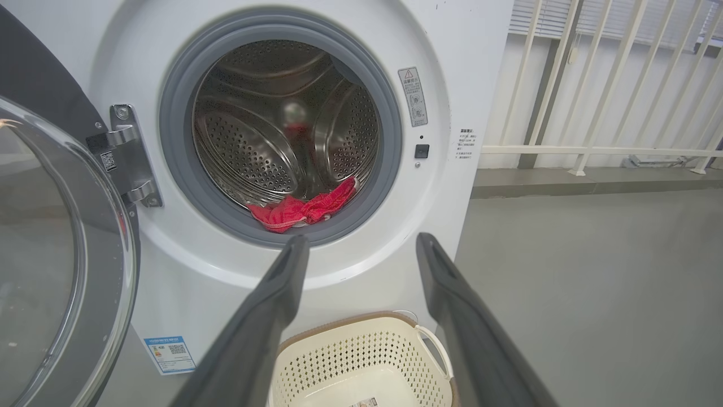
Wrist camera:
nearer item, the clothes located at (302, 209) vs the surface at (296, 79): the clothes located at (302, 209)
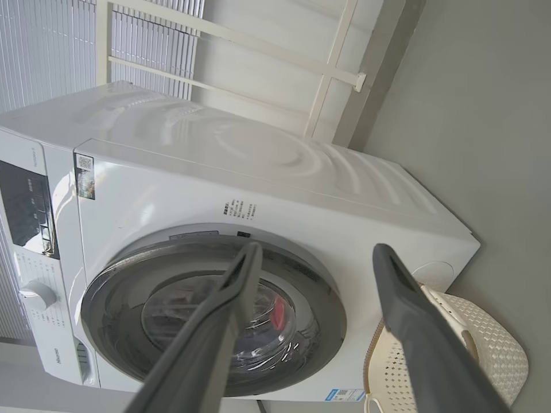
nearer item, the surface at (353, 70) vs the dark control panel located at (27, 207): the dark control panel located at (27, 207)
